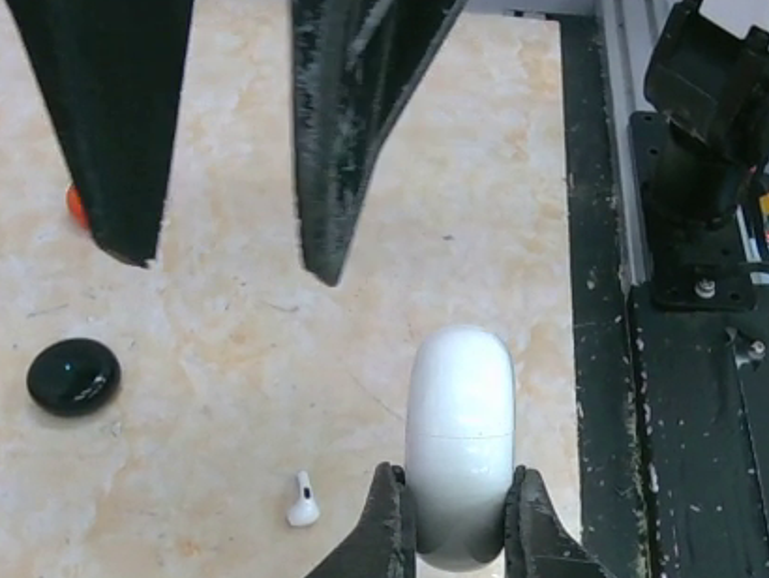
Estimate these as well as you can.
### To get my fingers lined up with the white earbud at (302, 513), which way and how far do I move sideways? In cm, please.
8.7cm left

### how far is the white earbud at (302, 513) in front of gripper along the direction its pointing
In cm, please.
around 11.8cm

